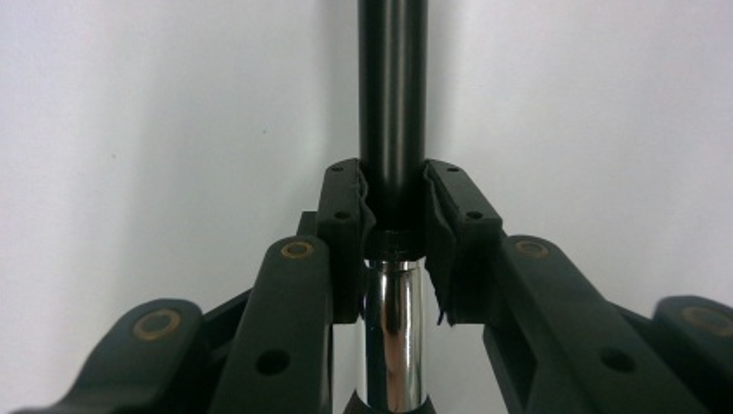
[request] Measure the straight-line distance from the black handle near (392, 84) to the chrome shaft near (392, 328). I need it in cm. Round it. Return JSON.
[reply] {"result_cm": 6}
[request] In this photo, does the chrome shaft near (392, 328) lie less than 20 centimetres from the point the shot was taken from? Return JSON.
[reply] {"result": true}
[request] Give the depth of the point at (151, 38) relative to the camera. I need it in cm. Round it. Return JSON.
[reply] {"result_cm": 11}
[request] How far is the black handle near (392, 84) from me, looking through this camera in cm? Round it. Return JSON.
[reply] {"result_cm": 9}
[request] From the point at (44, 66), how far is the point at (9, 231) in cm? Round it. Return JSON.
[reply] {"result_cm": 6}
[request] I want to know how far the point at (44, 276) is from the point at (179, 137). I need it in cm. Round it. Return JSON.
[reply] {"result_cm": 7}
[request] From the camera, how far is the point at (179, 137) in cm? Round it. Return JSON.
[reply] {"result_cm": 12}
